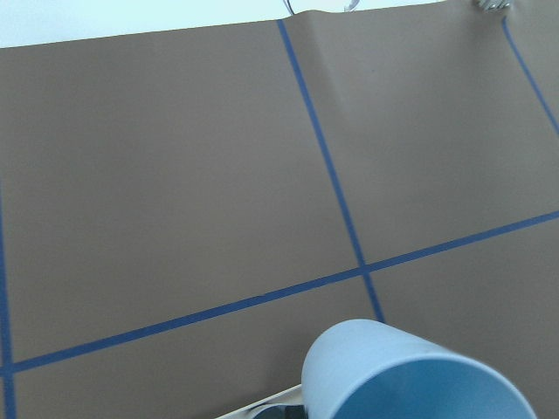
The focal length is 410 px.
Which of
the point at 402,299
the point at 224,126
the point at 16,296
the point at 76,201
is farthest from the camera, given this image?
the point at 224,126

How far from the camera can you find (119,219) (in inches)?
18.79

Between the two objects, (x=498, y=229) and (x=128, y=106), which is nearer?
(x=128, y=106)

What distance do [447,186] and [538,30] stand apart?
39.5 cm

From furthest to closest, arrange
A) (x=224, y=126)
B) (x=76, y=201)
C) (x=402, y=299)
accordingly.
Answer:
(x=224, y=126) → (x=402, y=299) → (x=76, y=201)

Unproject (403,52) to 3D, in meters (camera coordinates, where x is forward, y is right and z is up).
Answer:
(0.645, 0.196, 0.253)

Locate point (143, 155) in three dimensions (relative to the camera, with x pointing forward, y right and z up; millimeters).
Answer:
(509, -171, 70)

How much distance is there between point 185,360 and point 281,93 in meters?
0.37

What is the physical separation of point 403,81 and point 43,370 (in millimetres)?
604

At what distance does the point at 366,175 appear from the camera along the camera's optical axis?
559 millimetres

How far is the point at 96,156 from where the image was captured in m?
0.50

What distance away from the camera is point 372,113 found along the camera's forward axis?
1.955 feet

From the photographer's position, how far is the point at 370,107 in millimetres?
598

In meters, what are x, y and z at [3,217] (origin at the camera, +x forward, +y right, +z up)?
(0.454, -0.311, -0.007)

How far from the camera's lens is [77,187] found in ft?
1.58

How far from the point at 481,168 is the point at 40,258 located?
592 mm

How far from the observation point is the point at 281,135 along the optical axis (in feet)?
1.82

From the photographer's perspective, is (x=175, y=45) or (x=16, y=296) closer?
(x=16, y=296)

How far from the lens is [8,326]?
0.42 meters

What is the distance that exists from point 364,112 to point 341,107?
3.6 centimetres

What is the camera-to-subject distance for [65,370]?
41.5cm

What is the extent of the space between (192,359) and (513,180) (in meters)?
0.51

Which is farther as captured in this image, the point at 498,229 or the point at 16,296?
the point at 498,229
